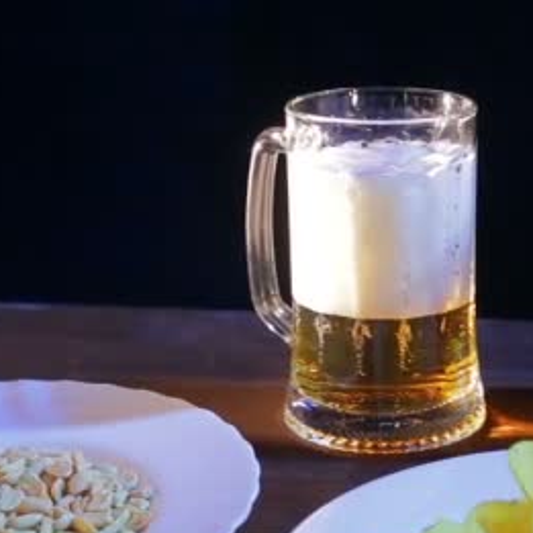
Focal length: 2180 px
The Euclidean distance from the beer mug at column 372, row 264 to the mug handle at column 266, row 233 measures 3.1in.
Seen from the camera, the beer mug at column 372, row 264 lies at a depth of 35.0in.
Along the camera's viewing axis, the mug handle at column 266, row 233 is 37.4in out.
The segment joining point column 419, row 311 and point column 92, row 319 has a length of 10.1in.
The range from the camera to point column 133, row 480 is 34.2in.
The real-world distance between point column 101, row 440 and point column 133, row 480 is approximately 1.9in.
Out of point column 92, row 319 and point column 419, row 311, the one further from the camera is point column 92, row 319.
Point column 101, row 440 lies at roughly 35.8in from the camera.
